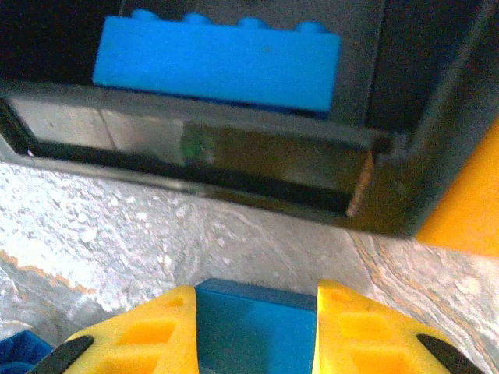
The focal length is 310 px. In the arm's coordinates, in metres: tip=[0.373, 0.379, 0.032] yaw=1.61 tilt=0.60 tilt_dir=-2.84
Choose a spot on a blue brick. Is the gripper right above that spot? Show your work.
Blue brick: pixel (248, 62)
Where the gripper would land: (254, 302)
Gap right in the picture ≈ 0.005 m
Gap up in the picture ≈ 0.064 m
Picture right, in the arm's axes = (cos(yaw), sin(yaw)) = (cos(1.61), sin(1.61)) = (-0.039, 0.999)
Picture up, in the arm's axes = (-sin(yaw), cos(yaw)) = (-0.999, -0.039)
Move = gap right * picture right + gap up * picture up = 0.005 * (-0.039, 0.999) + 0.064 * (-0.999, -0.039) = (-0.064, 0.002) m
New position = tip + move = (0.373, 0.379) + (-0.064, 0.002) = (0.309, 0.381) m
Length of the move = sqrt((-0.064)^2 + 0.002^2) = 0.064 m
Lined up (within 0.02 m)? 0.064 >= 0.02, so no
